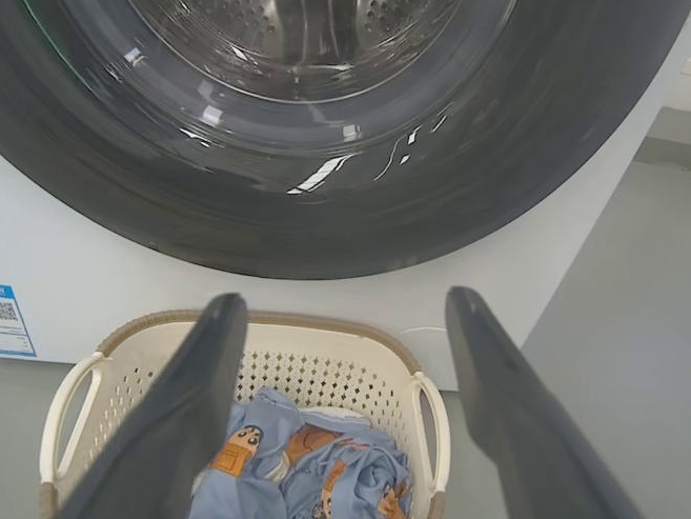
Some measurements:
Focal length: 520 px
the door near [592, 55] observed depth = 31 centimetres.
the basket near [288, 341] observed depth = 52 centimetres.
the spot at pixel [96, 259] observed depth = 46 centimetres.
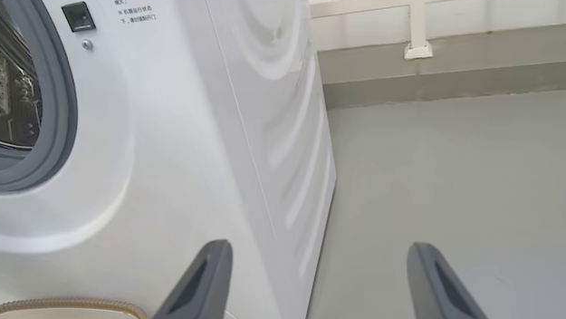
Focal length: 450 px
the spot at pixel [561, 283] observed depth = 57 centimetres.
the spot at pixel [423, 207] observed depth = 76 centimetres.
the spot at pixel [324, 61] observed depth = 123 centimetres.
